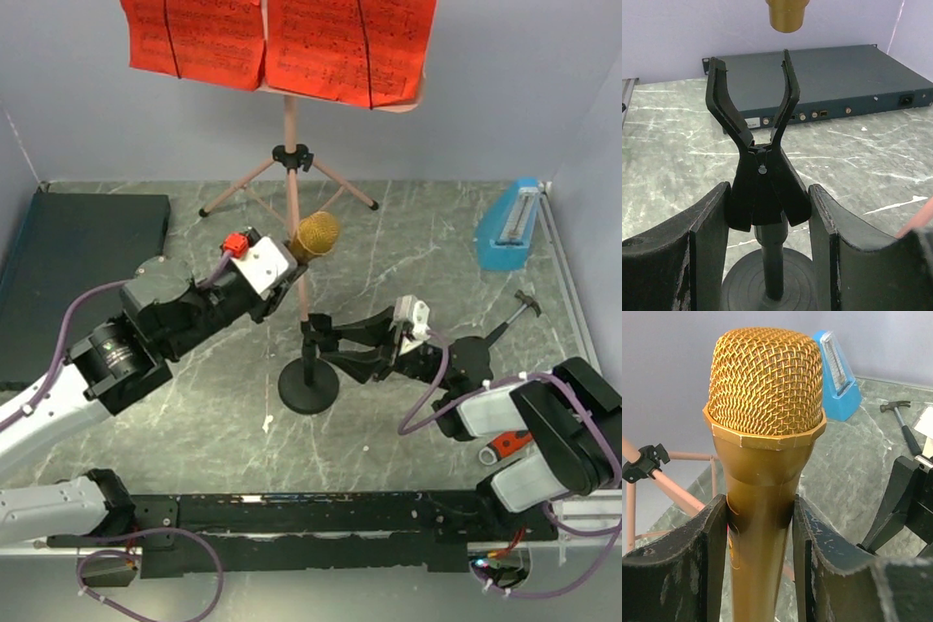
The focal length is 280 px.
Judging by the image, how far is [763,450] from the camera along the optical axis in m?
0.105

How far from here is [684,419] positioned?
66.2cm

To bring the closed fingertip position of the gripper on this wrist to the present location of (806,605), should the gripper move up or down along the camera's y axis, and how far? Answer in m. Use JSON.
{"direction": "down", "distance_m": 0.024}

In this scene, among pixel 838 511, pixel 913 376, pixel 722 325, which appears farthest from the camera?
pixel 913 376

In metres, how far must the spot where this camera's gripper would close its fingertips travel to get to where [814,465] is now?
0.494

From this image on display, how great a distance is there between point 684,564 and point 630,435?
59.8cm

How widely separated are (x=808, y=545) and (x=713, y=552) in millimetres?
36

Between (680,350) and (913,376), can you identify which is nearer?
(680,350)

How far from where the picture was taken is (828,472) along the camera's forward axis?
609 mm

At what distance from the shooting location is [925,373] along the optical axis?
0.696 m

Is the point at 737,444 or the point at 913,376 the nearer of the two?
the point at 737,444

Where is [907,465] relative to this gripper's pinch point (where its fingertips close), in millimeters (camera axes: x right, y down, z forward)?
(132, -19, 119)

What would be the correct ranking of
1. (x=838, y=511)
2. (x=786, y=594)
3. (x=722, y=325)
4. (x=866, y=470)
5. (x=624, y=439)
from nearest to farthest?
1. (x=624, y=439)
2. (x=786, y=594)
3. (x=838, y=511)
4. (x=866, y=470)
5. (x=722, y=325)

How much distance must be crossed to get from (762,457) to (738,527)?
0.151ft

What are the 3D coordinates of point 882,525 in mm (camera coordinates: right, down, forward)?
(106, 59, 282)

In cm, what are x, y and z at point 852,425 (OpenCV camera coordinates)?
(18.0, -9.9, 67.5)

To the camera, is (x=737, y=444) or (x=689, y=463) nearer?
(x=737, y=444)

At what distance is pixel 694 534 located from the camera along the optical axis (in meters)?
0.090

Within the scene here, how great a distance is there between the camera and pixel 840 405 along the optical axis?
2.172 feet

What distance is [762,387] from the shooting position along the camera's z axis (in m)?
0.097

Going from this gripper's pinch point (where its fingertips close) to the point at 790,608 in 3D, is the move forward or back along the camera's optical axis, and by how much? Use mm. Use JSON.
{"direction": "forward", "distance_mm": 311}

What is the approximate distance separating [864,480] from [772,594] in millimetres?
441

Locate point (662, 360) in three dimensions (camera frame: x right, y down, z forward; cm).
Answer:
(-24.1, -22.2, 58.2)

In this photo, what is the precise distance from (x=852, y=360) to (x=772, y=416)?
0.800 metres

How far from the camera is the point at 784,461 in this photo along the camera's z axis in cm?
11.1

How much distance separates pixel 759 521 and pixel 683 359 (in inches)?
23.04

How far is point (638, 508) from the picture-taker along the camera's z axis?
2.137 ft
